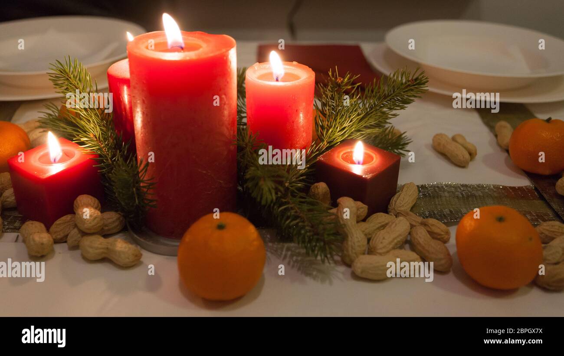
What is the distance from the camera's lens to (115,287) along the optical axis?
0.47m

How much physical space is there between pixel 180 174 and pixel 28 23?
0.72m

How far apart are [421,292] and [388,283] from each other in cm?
3

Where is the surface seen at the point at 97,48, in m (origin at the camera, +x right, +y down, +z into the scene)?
(-0.36, -0.26, 0.99)

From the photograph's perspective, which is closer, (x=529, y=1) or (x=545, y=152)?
(x=545, y=152)

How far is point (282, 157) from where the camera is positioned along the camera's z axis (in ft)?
1.81

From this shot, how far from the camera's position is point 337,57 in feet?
3.34

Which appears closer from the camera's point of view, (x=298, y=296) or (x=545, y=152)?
(x=298, y=296)

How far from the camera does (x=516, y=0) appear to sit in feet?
4.80

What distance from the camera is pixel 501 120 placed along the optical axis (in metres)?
0.84

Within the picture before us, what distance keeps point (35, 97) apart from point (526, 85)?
82 centimetres

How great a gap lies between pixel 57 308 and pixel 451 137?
60cm

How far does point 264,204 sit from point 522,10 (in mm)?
1308

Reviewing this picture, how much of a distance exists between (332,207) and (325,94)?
14 centimetres

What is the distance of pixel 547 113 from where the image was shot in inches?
33.9

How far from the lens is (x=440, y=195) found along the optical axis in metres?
0.62

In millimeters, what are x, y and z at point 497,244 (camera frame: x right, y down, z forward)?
(193, 60, 450)

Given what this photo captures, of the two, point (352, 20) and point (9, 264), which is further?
point (352, 20)

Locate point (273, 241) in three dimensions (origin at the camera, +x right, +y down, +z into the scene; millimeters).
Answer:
(-9, 68, 539)

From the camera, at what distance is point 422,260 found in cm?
51

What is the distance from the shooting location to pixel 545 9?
4.71 ft
